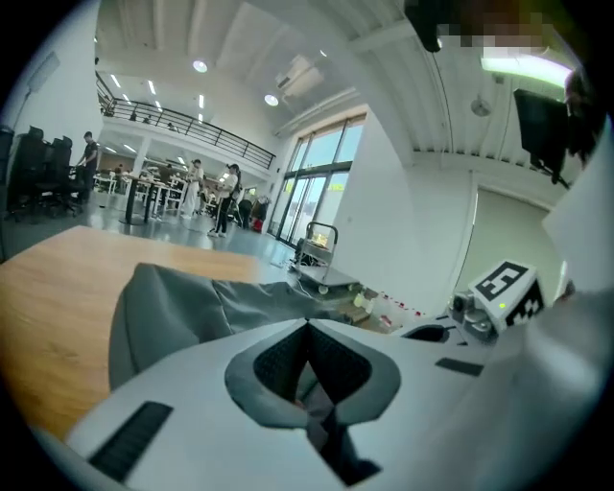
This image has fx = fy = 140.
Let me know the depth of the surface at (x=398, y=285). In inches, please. I'd estimate 81.3 inches.
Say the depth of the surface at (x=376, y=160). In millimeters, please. Somewhere near 2703 millimeters.
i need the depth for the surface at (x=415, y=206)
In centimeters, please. The camera is 203.8 centimeters from the surface at (x=415, y=206).
